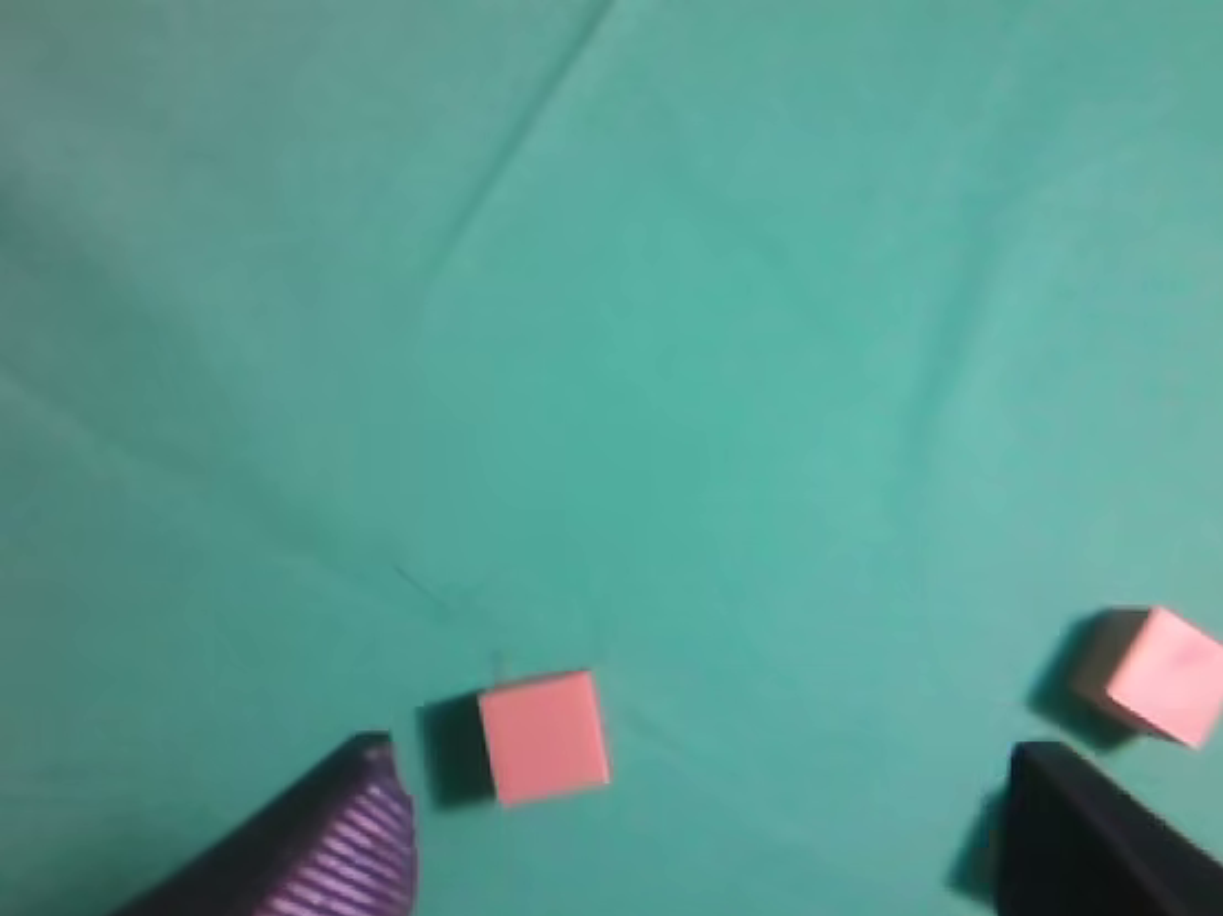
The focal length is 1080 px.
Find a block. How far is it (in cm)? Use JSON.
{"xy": [541, 722], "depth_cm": 28.4}
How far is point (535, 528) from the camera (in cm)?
32.4
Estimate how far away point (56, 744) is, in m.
0.299
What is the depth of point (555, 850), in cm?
31.2
